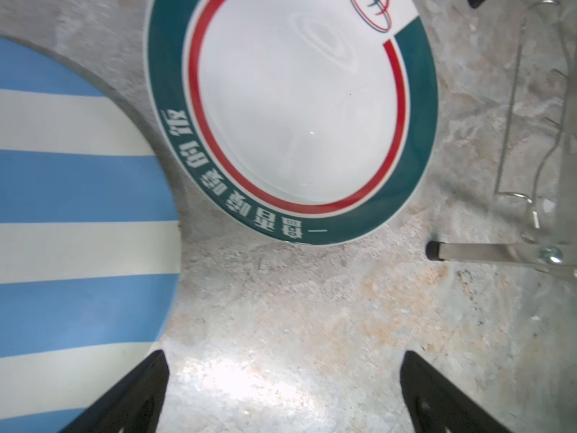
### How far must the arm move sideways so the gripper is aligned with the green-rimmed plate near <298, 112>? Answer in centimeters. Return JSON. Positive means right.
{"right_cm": 1.2}

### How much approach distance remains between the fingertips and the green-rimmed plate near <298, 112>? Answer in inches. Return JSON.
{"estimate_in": 4.8}

